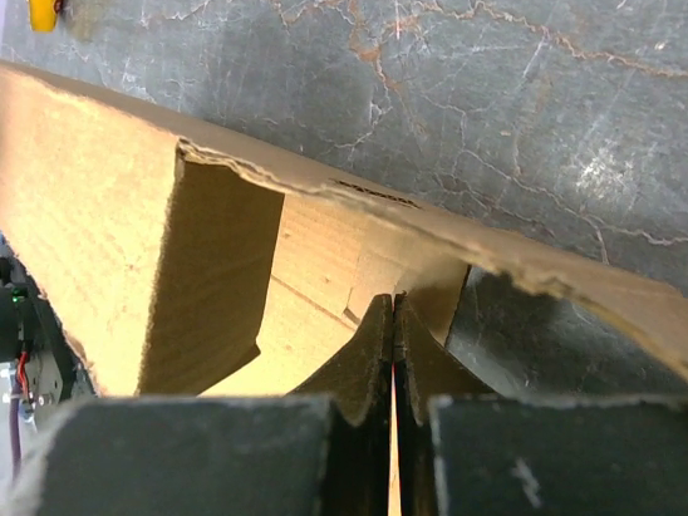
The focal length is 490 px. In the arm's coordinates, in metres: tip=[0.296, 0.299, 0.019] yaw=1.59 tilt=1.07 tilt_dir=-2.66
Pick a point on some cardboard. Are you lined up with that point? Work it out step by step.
Cardboard: pixel (155, 219)
Spot straight below the gripper: (392, 308)
Gap right in the picture: about 0.014 m (measured in the arm's xy plane; from this camera angle, the point appears left of the landing spot)
Gap up in the picture: about 0.022 m
Picture right, in the arm's axes = (cos(yaw), sin(yaw)) = (cos(1.59), sin(1.59)) = (-0.019, 1.000)
Picture up, in the arm's axes = (-sin(yaw), cos(yaw)) = (-1.000, -0.019)
Move = gap right * picture right + gap up * picture up = 0.014 * (-0.019, 1.000) + 0.022 * (-1.000, -0.019) = (-0.022, 0.014) m
Goal = tip + move = (0.296, 0.299) + (-0.022, 0.014) = (0.274, 0.313) m
Length of the move = sqrt((-0.022)^2 + 0.014^2) = 0.026 m
Lined up (within 0.02 m)? 0.026 >= 0.02, so no
